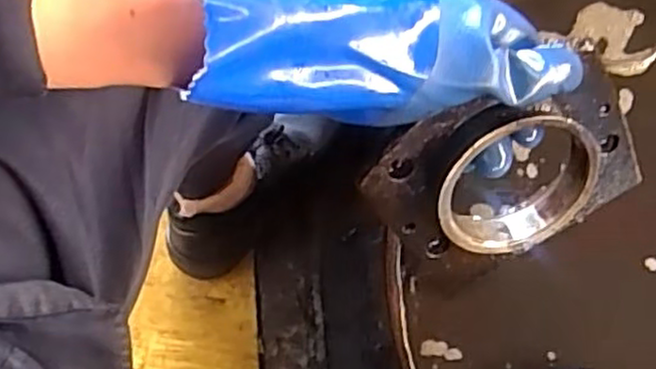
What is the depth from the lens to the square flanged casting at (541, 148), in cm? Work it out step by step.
Edges: (382, 223), (625, 116)
Real size across the view ≈ 16.1 cm
Size in the image = √((625 - 382)² + (223 - 116)²) = 266 px
Focal length ≈ 710 px
Distance = focal length × real size / size in the image = 710 × 16.1 / 266 = 43.0 cm
